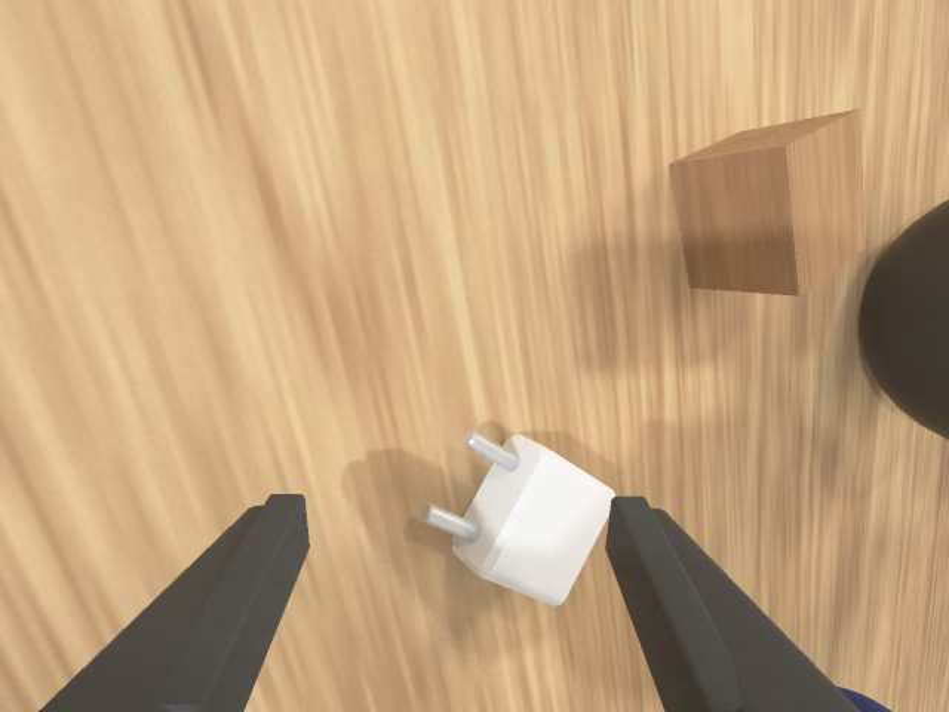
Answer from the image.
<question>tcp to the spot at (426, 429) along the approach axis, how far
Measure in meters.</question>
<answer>The spot at (426, 429): 0.037 meters.</answer>
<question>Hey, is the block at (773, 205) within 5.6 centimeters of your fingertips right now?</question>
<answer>No</answer>
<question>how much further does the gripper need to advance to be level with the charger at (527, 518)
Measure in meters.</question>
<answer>0.028 meters more.</answer>
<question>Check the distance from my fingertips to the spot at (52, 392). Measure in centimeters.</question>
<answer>That's about 7.1 centimeters.</answer>
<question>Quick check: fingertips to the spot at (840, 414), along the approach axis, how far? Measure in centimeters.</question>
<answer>The spot at (840, 414): 13.4 centimeters.</answer>
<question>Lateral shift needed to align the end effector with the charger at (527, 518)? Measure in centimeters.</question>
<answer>Maybe 1.5 centimeters right.</answer>
